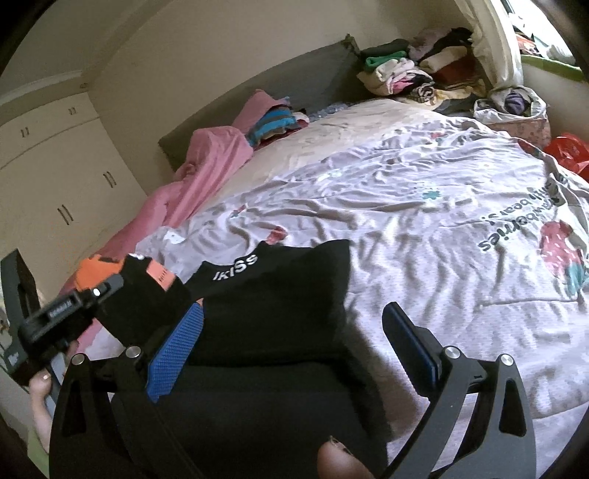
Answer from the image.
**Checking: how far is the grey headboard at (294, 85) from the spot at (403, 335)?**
Looks like 79.5 in.

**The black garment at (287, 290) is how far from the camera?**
Approximately 11.1 in.

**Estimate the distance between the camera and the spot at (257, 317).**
10.7 in.

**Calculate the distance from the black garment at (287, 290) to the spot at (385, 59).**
Close to 65.3 in.

